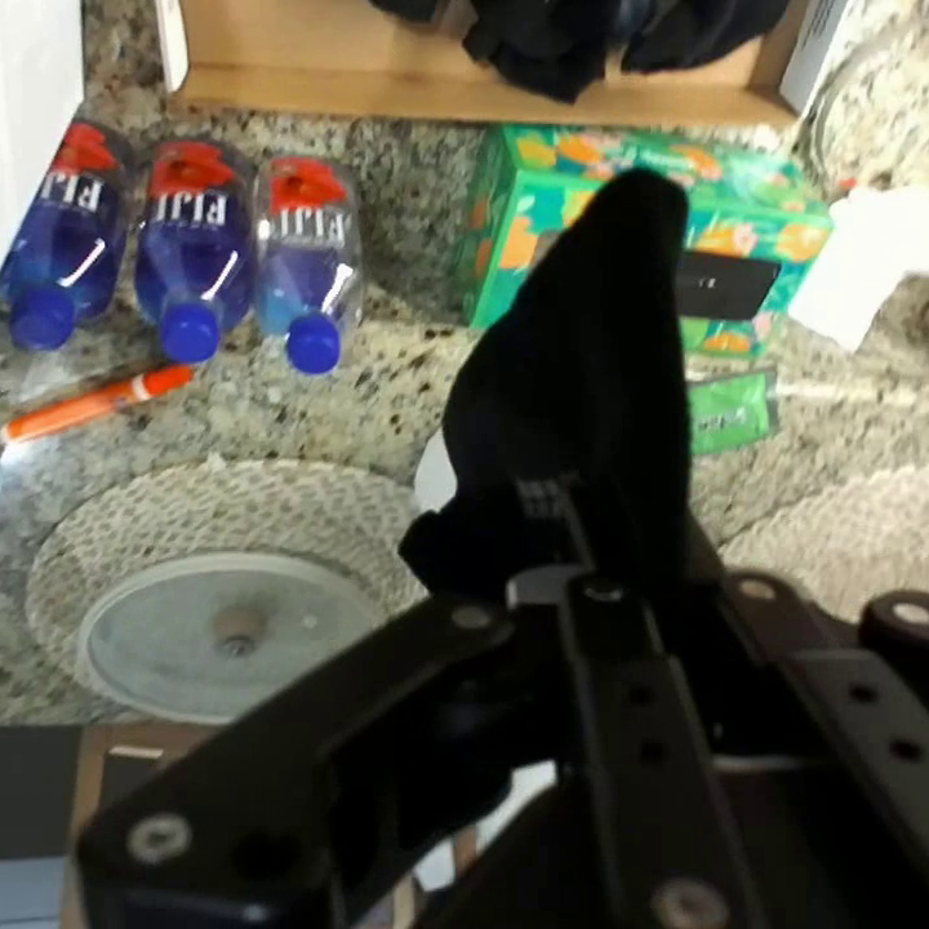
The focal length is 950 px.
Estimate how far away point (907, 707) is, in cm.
9.7
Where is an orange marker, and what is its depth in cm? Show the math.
Location: (96, 403)
Opposite edges: (0, 439), (194, 367)
Apparent size = √((194 − 0)² + (439 − 367)²) = 207 px
True size ≈ 13.0 cm
Depth = focal length × true size ÷ apparent size = 950 × 13.0 ÷ 207 = 59.7 cm
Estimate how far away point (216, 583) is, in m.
0.729
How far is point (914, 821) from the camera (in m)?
0.079
